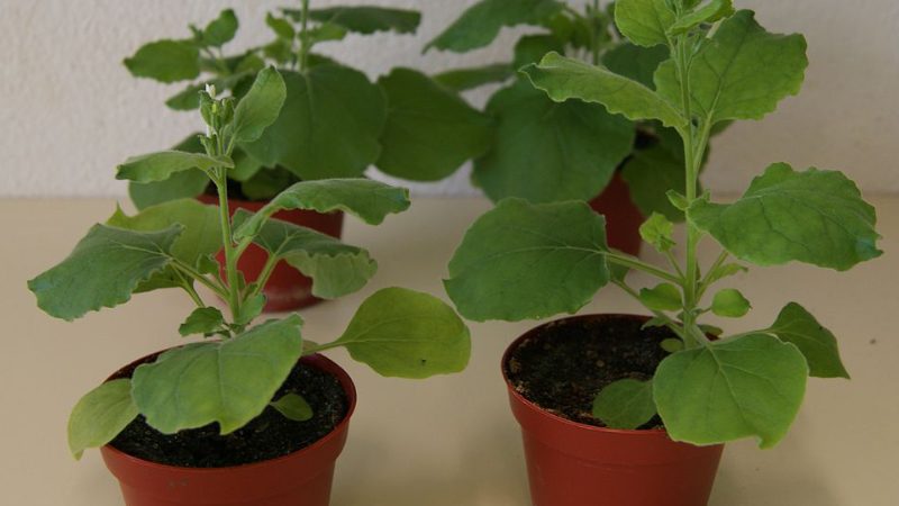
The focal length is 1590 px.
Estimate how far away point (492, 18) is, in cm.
77.2
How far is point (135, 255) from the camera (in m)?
0.55
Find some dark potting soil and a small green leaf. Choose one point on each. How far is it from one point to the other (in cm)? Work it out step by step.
Dark potting soil: at (247, 437), depth ≈ 57.6 cm
Small green leaf: at (795, 219), depth ≈ 52.2 cm
Offset across the image ≈ 20.2 cm
Depth offset = 57.6 - 52.2 = 5.4 cm
Straight-line distance = sqrt(offset across the image^2 + depth offset^2) = sqrt(20.2^2 + 5.4^2) = 20.9 cm
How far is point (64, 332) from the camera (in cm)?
75.5
